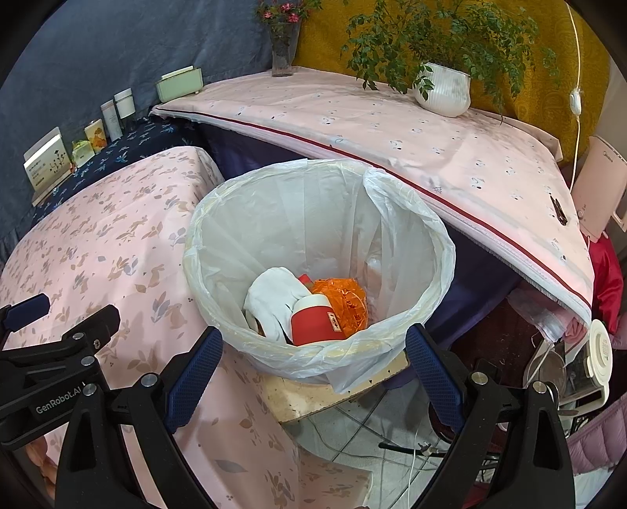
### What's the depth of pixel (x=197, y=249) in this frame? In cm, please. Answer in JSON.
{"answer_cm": 20}

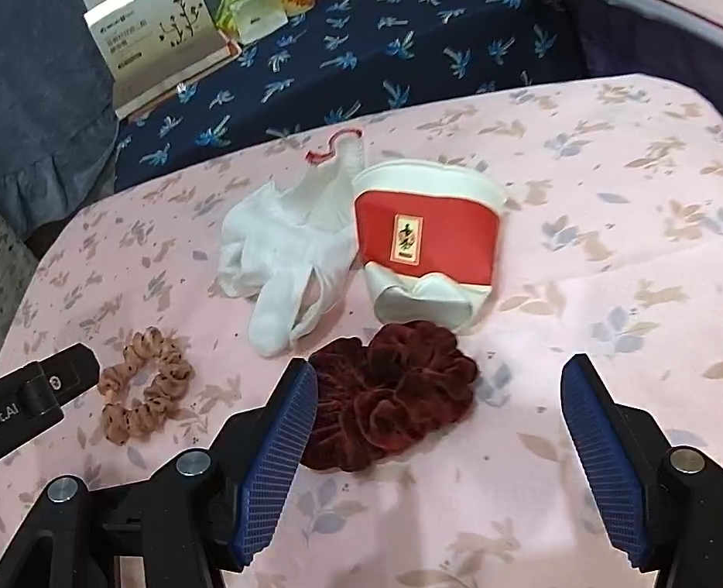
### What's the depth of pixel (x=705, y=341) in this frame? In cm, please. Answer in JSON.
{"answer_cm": 19}

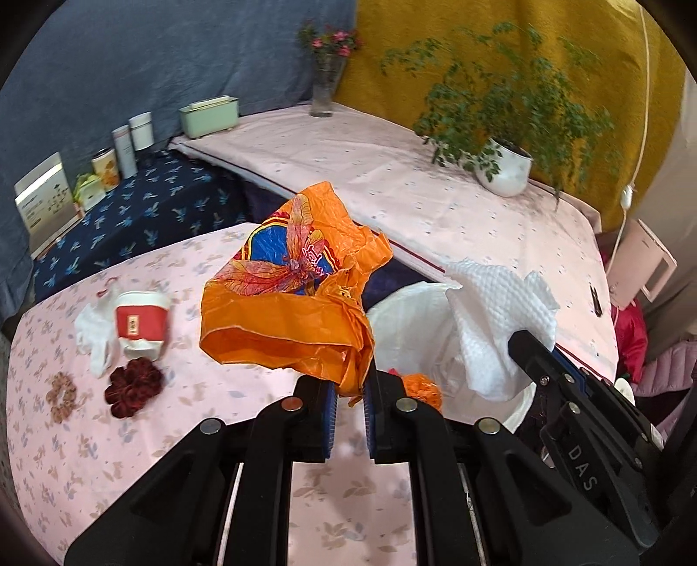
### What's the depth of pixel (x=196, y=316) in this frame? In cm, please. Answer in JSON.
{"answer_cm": 32}

